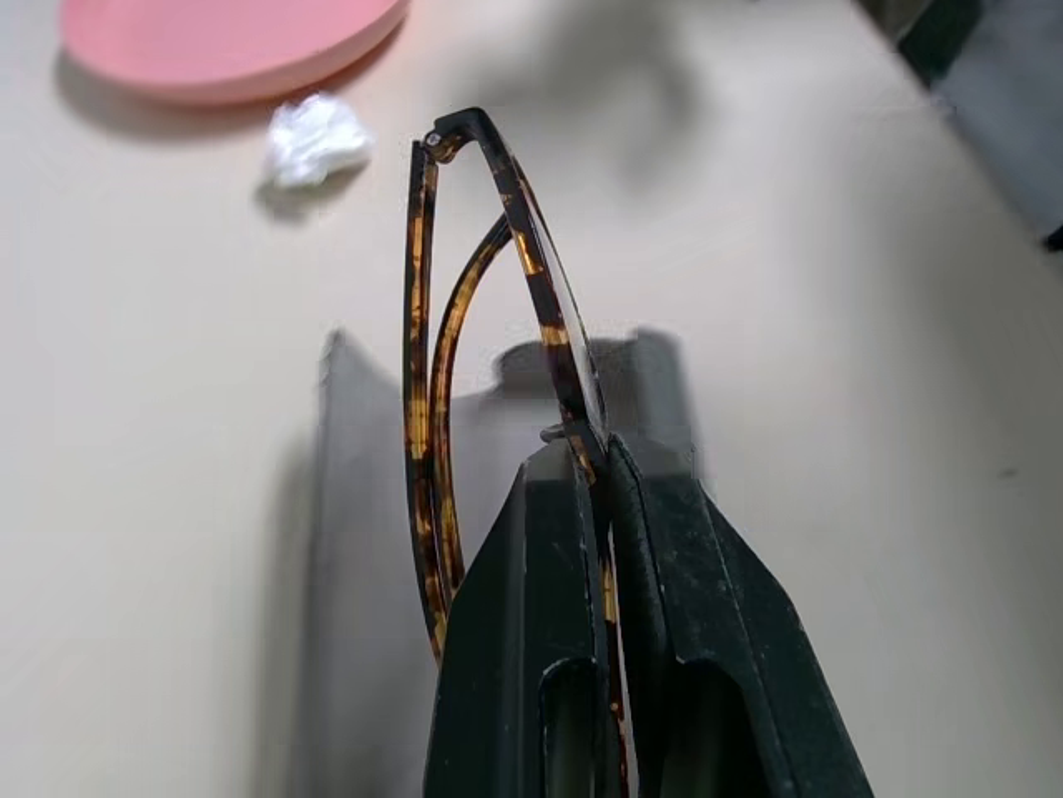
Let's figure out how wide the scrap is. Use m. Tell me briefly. About 0.044 metres across.
